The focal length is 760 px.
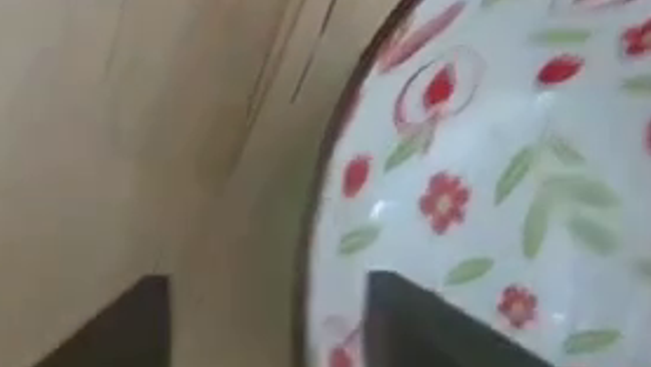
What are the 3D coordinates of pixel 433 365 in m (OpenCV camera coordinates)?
(0.011, 0.019, 0.085)

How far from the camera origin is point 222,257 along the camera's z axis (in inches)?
6.18

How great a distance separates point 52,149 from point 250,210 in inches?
1.70

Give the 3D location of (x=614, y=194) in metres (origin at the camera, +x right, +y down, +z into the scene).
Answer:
(0.063, 0.002, 0.183)

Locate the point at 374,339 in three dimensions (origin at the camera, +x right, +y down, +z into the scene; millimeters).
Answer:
(6, 21, 103)

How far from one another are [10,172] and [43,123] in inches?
0.44

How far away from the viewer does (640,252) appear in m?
0.185

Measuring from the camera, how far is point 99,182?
0.143m

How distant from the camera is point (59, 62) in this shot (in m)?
0.139

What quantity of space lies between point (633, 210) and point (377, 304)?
10.2 cm

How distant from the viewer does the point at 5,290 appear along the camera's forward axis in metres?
0.134

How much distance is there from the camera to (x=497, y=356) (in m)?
0.083

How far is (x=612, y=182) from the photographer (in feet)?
0.597

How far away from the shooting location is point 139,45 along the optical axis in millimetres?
147

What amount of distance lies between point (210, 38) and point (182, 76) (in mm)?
10

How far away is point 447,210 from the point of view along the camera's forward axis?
174mm

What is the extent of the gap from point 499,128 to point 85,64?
3.55 inches
